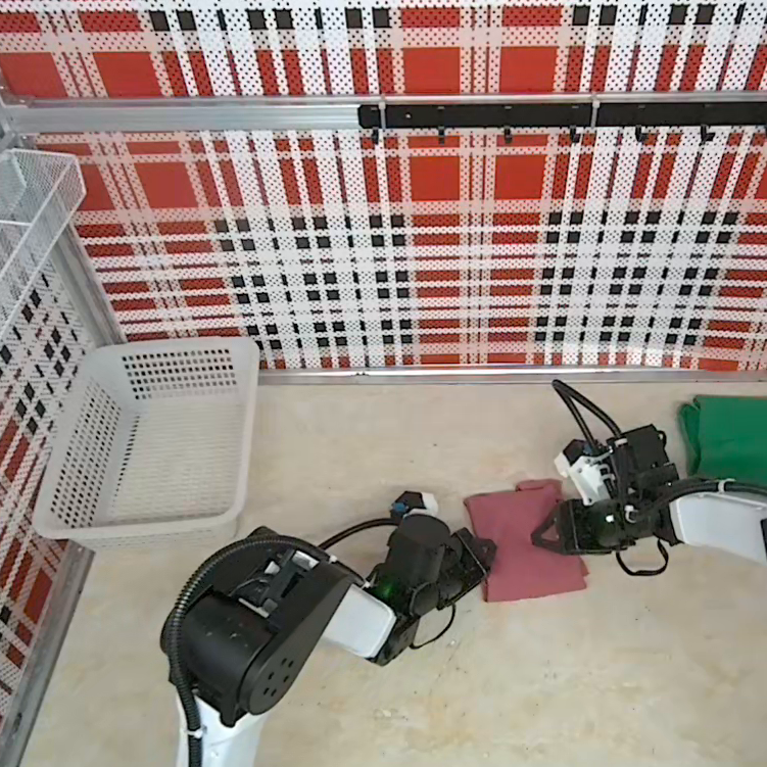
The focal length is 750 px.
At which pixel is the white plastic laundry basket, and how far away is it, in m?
(151, 442), 1.150 m
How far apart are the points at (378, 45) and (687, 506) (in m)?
0.627
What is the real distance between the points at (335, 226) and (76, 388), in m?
0.449
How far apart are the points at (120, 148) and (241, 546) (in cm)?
66.6
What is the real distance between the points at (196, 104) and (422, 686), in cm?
76.2
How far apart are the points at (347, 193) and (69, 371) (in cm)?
48.8
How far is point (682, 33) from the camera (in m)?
0.861
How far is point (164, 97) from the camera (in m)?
0.909
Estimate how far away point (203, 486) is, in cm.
109.3
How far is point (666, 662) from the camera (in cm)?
93.0
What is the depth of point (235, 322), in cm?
120.7
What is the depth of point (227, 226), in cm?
106.3
